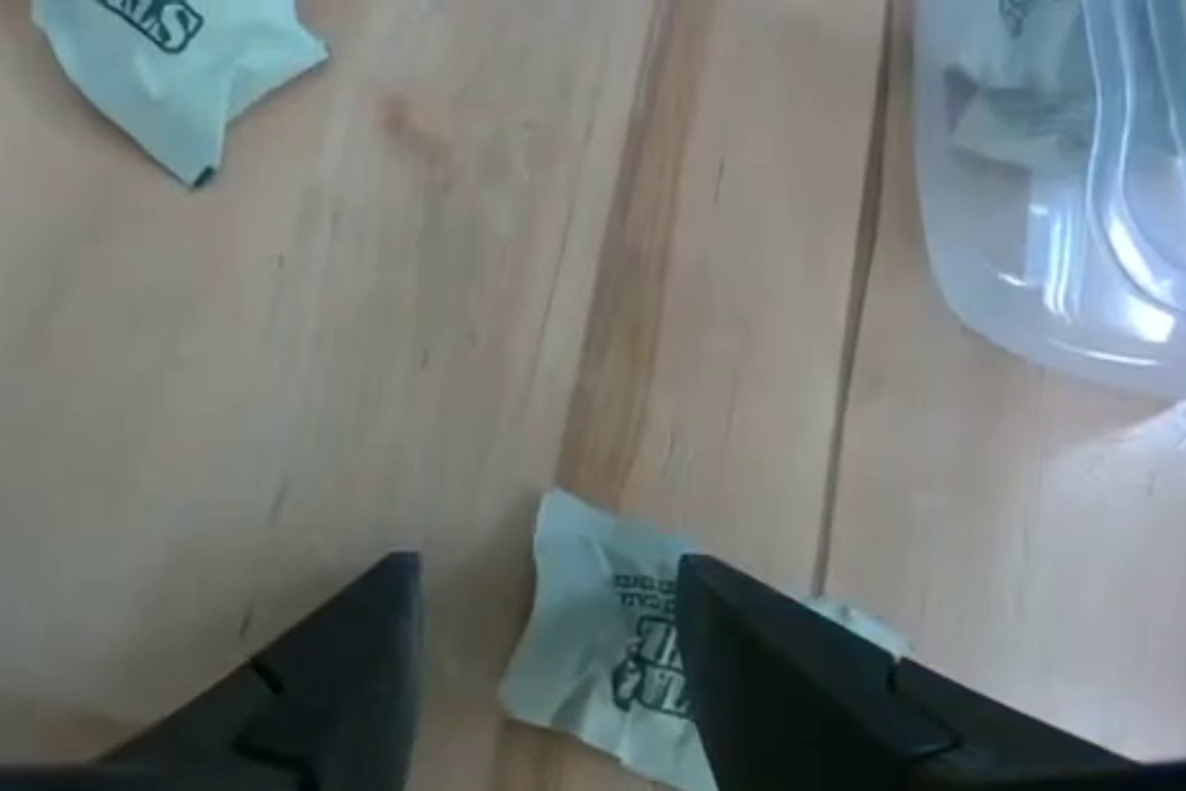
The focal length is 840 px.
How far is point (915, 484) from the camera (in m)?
0.133
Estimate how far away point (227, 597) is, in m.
0.103
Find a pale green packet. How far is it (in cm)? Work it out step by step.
Position in the image: (591, 684)
Edge pixels: (608, 752), (656, 531)
Size in the image = √((656 - 608)² + (752 - 531)²) = 226 px
Real size ≈ 3.1 cm
Depth = focal length · real size / size in the image = 840 · 3.1 / 226 = 11.5 cm
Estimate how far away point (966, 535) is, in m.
0.135
